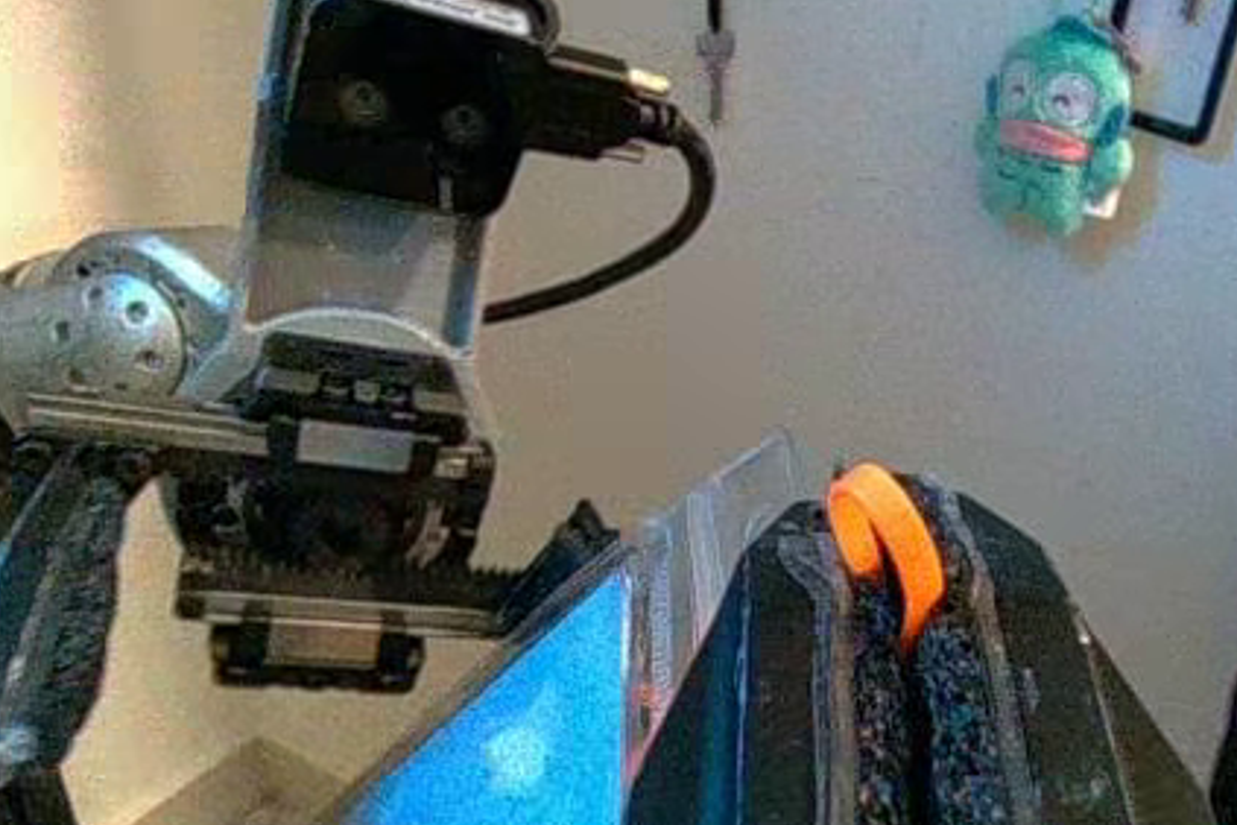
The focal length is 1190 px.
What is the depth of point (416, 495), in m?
0.20
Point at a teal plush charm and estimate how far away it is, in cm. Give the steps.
Position in the image: (1057, 130)
Edges: (1054, 21), (1054, 229)
Size in pixels = 229 - 21 = 208 px
Real size ≈ 9.4 cm
Depth = focal length × real size / size in pixels = 1190 × 9.4 / 208 = 53.8 cm
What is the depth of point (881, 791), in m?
0.07
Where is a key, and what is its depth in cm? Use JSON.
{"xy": [717, 42], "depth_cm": 65.0}
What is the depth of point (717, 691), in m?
0.08
